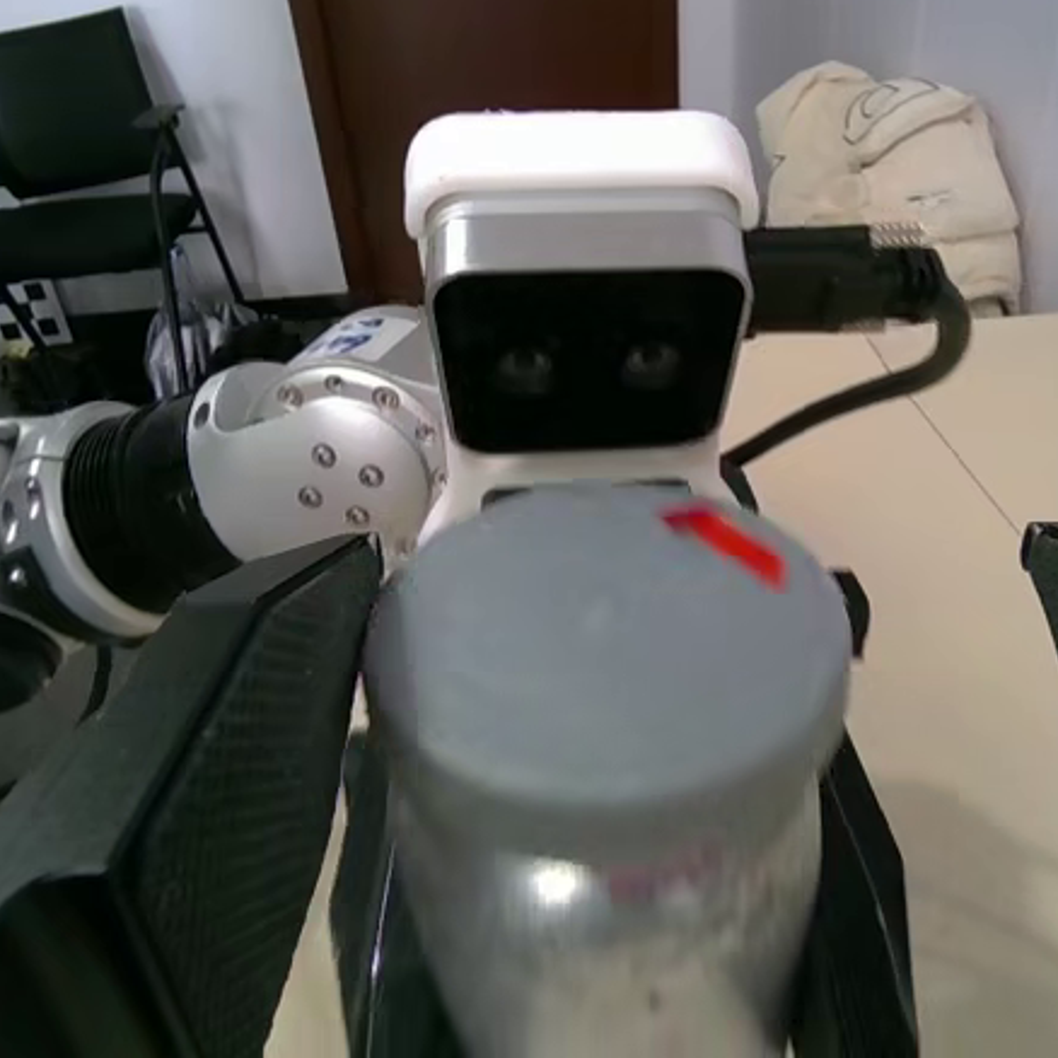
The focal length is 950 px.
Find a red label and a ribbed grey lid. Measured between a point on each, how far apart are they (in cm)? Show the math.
Red label: pixel (716, 532), depth ≈ 9.7 cm
Ribbed grey lid: pixel (609, 665), depth ≈ 7.8 cm
Difference across the image ≈ 1.4 cm
Depth difference = 9.7 - 7.8 = 1.9 cm
Straight-line distance = √(difference across the image² + depth difference²) = √(1.4² + 1.9²) = 2.4 cm
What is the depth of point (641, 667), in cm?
7.8
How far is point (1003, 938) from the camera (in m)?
0.289
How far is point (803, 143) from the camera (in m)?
1.346
